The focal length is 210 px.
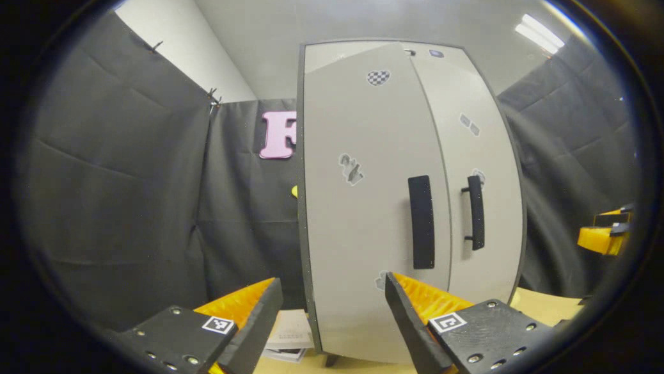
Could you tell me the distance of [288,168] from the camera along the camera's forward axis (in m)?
1.027

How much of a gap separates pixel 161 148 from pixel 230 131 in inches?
17.24

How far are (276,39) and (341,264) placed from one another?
2.583m

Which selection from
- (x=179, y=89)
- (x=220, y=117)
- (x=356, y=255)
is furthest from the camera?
(x=220, y=117)

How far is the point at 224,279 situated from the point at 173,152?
29.73 inches

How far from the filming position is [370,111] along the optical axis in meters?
0.381

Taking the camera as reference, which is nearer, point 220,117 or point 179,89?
point 179,89

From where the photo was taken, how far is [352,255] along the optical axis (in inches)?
14.49

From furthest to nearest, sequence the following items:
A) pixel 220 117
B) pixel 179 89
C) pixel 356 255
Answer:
pixel 220 117, pixel 179 89, pixel 356 255

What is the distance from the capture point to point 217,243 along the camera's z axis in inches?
34.64

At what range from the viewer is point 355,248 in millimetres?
367

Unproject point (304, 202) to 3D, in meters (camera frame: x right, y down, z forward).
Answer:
(-0.056, 0.036, 0.419)

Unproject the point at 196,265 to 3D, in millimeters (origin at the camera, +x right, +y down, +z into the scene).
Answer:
(-645, 441, 762)

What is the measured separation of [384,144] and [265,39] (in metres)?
2.432

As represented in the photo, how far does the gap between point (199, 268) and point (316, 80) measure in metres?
1.022

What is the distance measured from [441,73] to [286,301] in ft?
4.021

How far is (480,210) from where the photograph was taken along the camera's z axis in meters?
0.273

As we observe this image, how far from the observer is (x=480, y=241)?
264mm

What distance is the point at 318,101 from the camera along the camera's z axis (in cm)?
43.7

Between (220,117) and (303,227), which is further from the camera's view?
(220,117)

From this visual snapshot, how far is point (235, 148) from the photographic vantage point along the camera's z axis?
1.006 metres

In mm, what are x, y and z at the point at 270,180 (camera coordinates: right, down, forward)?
(-309, -33, 1002)
